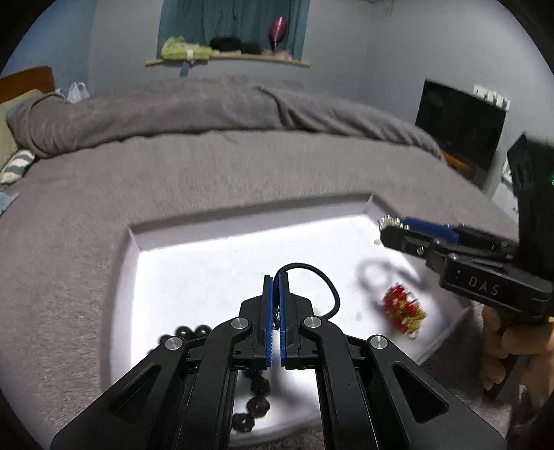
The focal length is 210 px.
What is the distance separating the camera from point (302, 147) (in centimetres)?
46.3

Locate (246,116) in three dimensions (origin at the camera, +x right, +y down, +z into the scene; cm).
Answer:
(-8.4, -30.4, 52.1)

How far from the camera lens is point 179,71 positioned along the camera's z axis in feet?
4.570

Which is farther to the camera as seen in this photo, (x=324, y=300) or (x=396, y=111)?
(x=396, y=111)

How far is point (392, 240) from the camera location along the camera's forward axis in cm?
14.8

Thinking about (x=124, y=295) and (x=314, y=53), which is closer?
(x=124, y=295)

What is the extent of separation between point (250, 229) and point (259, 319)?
0.149 metres

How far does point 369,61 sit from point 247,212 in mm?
2562

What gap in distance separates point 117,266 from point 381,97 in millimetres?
2396

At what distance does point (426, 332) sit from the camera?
143 mm

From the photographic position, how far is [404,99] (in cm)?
143.1

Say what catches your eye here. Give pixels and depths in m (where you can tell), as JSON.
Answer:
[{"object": "shallow white box", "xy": [242, 221], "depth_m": 0.217}, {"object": "black hair tie", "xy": [325, 277]}, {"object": "dark screen", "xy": [460, 128]}, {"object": "black bead bracelet", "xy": [256, 401]}]

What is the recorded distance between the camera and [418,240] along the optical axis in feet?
0.419

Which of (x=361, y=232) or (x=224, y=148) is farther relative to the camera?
(x=224, y=148)

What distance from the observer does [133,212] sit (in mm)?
237

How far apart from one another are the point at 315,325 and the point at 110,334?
13.8 centimetres

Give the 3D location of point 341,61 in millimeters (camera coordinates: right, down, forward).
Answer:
(706, -1816, 1713)

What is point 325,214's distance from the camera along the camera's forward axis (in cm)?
24.8
